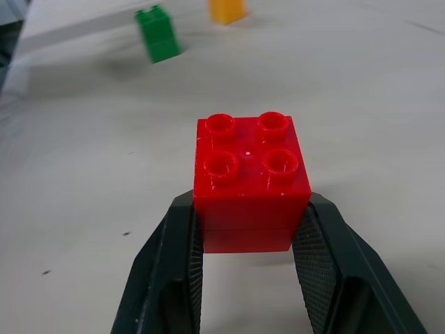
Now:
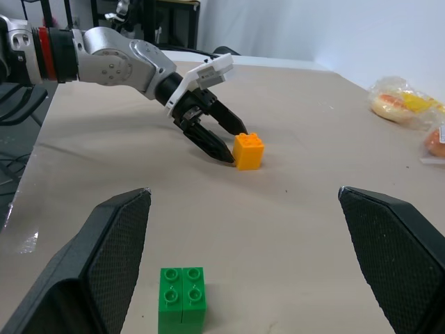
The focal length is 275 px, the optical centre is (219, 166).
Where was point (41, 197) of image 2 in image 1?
[26, 108]
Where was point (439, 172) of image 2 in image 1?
out of view
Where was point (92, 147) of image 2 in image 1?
[70, 55]
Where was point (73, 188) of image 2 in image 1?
[56, 93]
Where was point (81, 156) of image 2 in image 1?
[60, 65]
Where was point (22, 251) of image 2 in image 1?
[15, 153]
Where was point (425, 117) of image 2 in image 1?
out of view
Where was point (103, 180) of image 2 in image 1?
[85, 79]
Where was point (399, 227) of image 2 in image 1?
on the gripper
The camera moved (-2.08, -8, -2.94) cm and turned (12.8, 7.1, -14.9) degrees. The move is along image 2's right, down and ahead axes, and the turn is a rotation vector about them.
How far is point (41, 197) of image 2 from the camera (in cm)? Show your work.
Match in image 1: (26, 108)
Lens distortion: small
Without the rotation = (26, 108) rotated by (-12.8, -7.1, 14.9) degrees = (-4, 113)
Disparity in y = 113 − 197 = -84 px
Pixels from centre = 113 − 166 = -53 px
Depth = (focal length × move down − pixels from centre × move ahead) / disparity = (275 × (-8) − (-53) × (-2.94)) / (-84) = (-2200 − 155.82) / (-84) = -2355.82 / (-84) = 28.0 cm
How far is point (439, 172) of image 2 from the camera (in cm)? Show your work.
Match in image 1: out of view, so can't triangulate
Depth by eye ≈ 43.2 cm
